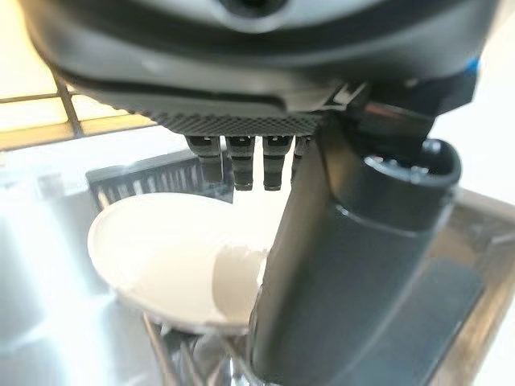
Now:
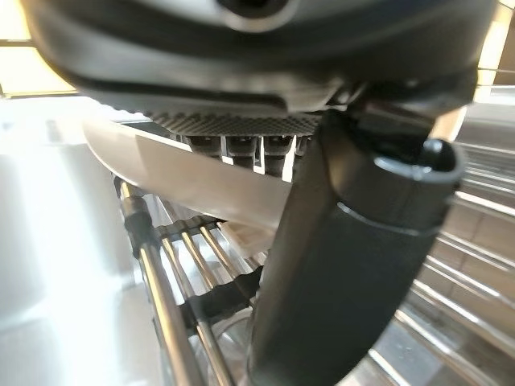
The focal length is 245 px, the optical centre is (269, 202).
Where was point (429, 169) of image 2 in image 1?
on the gripper
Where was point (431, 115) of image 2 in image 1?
on the gripper
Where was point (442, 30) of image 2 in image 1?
on the gripper
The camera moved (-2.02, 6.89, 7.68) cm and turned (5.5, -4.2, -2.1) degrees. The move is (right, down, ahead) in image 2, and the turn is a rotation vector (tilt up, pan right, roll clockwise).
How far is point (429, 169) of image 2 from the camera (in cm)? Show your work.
Same point in image 1: it moves with the camera, so can't triangulate
Depth: about 5.1 cm
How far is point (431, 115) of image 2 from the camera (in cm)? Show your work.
Same point in image 1: it moves with the camera, so can't triangulate
Depth: about 5.3 cm
